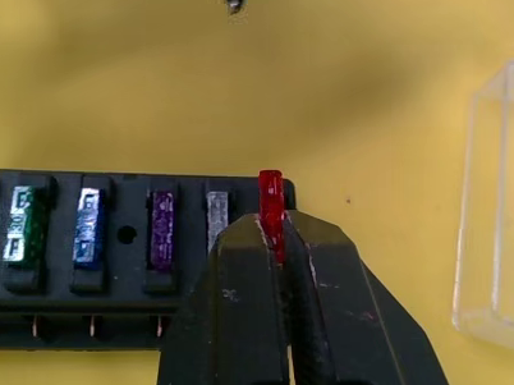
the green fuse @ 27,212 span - 20 mm
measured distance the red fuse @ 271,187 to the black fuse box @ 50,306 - 62 mm
